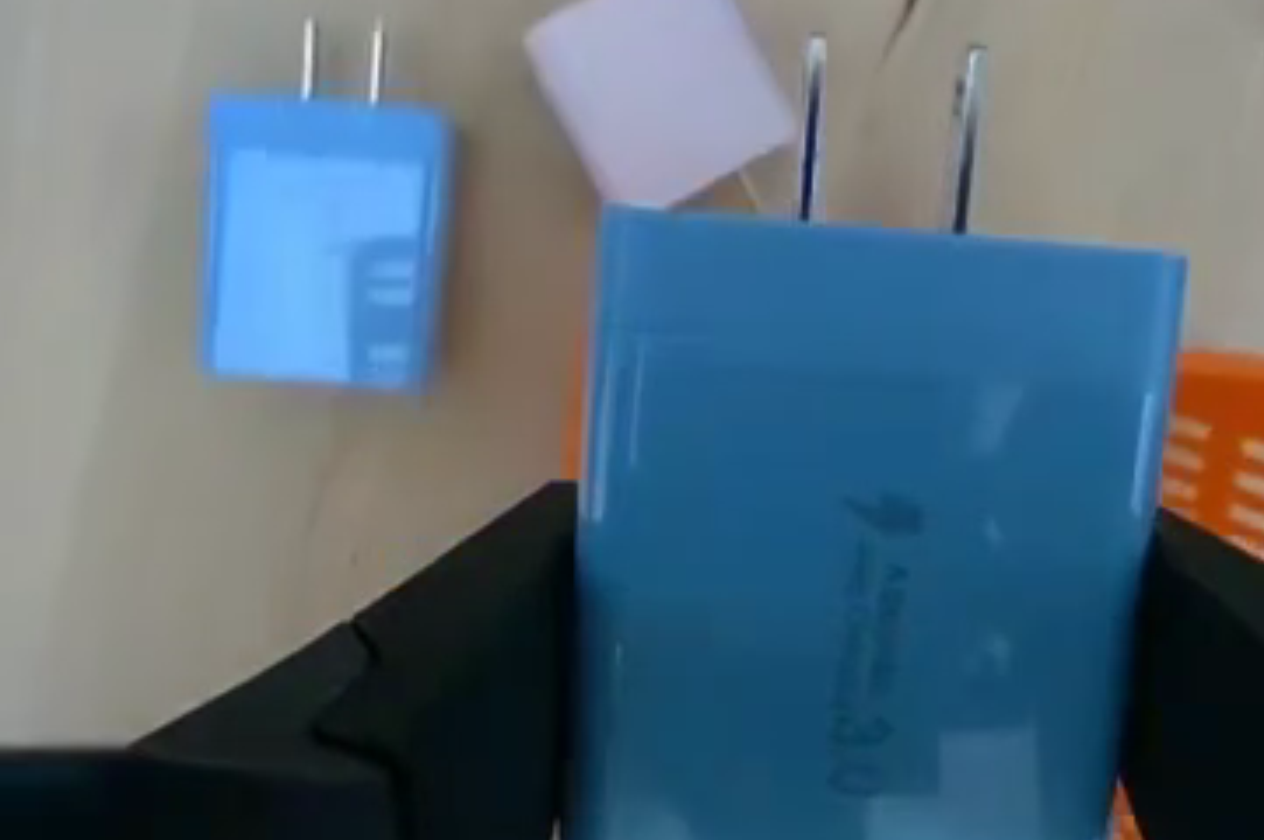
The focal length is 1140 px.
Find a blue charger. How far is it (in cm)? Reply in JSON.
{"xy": [330, 166], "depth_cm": 21.1}
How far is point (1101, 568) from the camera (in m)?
0.09
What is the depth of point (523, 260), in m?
0.25
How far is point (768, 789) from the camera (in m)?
0.09
